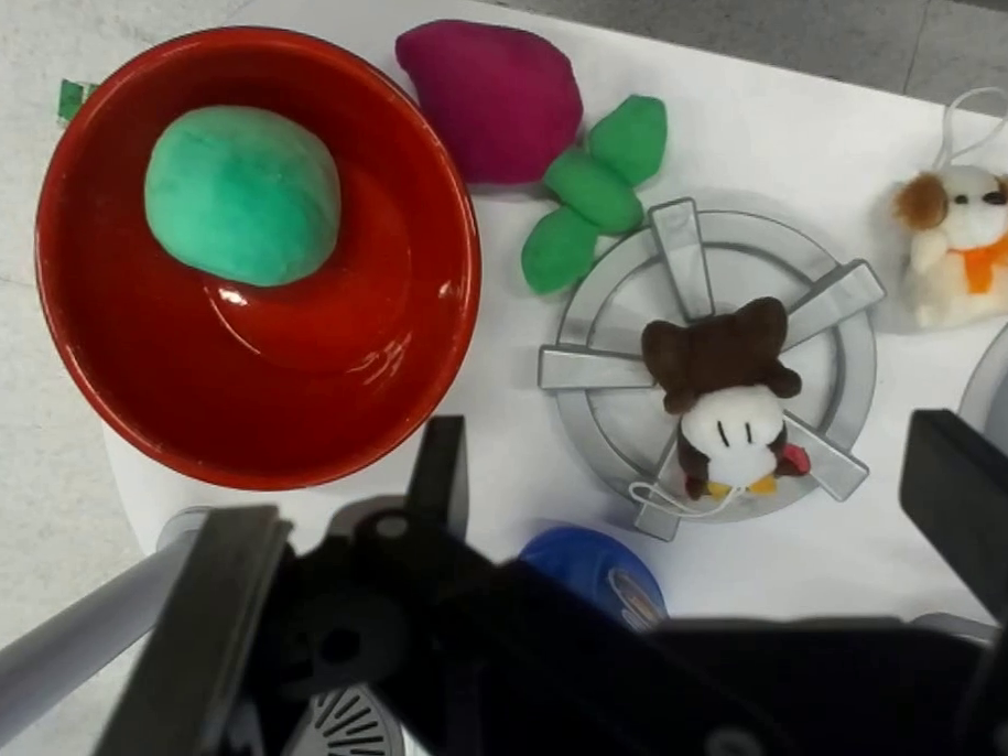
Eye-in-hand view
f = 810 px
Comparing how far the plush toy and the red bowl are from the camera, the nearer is the plush toy.
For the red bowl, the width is 6.5 inches.
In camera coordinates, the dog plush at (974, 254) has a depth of 12.4 inches.
